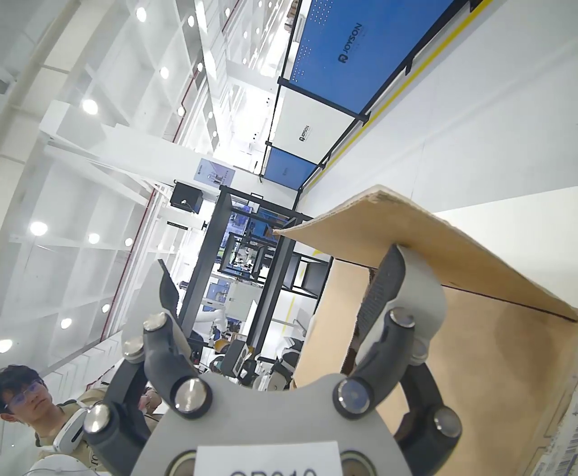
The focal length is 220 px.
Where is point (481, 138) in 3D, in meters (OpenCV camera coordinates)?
(0.982, -0.508, 0.995)

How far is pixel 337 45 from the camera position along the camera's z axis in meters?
1.891

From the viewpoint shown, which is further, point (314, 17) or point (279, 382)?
point (314, 17)

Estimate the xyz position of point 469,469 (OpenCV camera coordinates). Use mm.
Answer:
(202, 244, 206)

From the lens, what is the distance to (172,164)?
3728 mm

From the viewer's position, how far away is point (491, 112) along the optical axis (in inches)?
38.08

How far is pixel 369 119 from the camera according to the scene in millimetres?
2531

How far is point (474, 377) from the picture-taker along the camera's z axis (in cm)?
22.9

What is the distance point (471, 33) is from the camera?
4.019ft

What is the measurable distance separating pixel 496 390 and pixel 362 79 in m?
2.750

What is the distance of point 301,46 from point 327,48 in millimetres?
252

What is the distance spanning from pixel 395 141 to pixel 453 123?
0.609 m

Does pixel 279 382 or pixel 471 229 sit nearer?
pixel 471 229

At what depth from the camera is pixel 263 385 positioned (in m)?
0.433

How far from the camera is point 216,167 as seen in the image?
12.895 ft

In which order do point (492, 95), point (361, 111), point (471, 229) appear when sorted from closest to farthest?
1. point (471, 229)
2. point (492, 95)
3. point (361, 111)

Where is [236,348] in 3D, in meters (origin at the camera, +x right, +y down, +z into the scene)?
(-0.090, 0.215, 0.435)

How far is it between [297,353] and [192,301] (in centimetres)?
63.1

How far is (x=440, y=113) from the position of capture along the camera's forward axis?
1356 mm

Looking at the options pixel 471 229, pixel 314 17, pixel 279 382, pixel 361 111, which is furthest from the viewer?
pixel 361 111

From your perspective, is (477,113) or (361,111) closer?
(477,113)

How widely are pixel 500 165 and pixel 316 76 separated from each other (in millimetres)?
2121

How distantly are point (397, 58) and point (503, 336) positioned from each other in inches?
100.15
